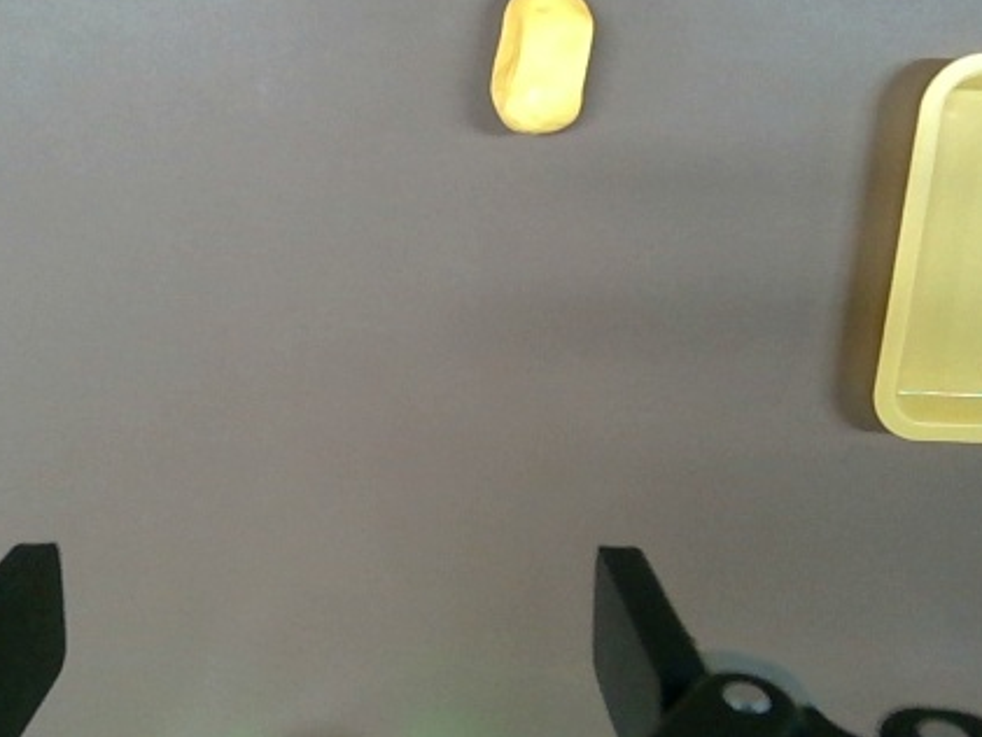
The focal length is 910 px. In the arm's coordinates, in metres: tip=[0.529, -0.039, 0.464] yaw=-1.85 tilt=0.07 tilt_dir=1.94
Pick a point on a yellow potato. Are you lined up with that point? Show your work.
Yellow potato: at (537, 80)
Spot straight below the gripper: (409, 269)
Error right in the picture ≈ 0.081 m
Error up in the picture ≈ 0.121 m
Picture right, in the arm's axes = (cos(yaw), sin(yaw)) = (cos(-1.85), sin(-1.85)) = (-0.276, -0.961)
Picture up, in the arm's axes = (-sin(yaw), cos(yaw)) = (0.961, -0.276)
Move = error right × picture right + error up × picture up = 0.081 × (-0.276, -0.961) + 0.121 × (0.961, -0.276) = (0.094, -0.111) m
Target = tip + move = (0.529, -0.039) + (0.094, -0.111) = (0.623, -0.150) m
Length of the move = √(0.094² + (-0.111)²) = 0.145 m
Lined up (within 0.02 m)? 0.145 ≥ 0.02, so no
